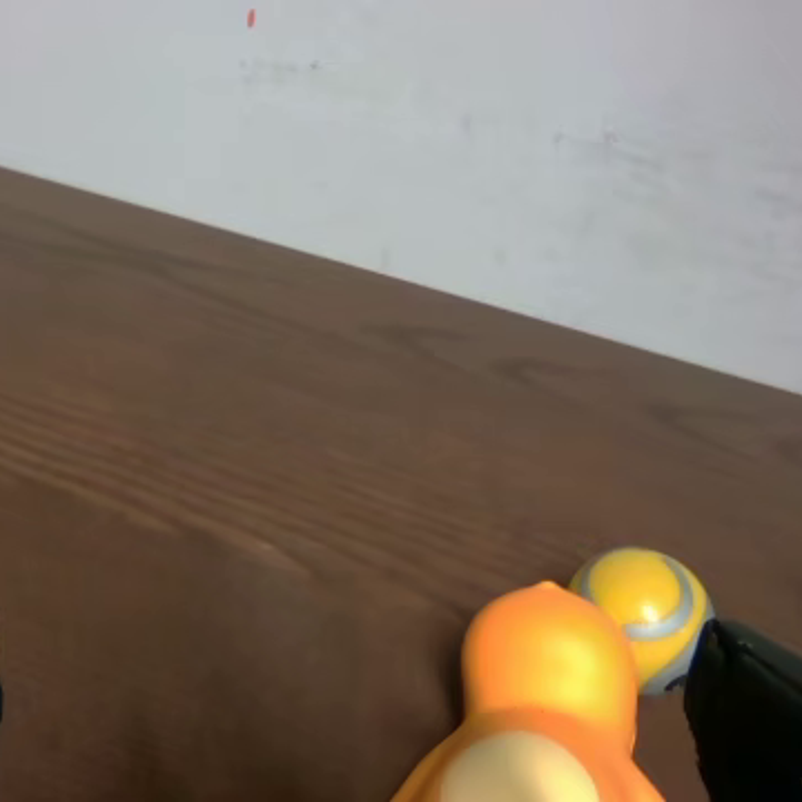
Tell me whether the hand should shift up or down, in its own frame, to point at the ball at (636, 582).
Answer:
down
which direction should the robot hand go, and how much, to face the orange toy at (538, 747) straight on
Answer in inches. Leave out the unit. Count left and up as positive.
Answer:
[-2.3, -4.1]
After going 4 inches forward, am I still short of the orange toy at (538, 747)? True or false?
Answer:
False
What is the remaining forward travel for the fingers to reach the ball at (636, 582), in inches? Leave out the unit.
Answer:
6.0
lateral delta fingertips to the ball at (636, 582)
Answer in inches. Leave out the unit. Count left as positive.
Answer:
-4.7
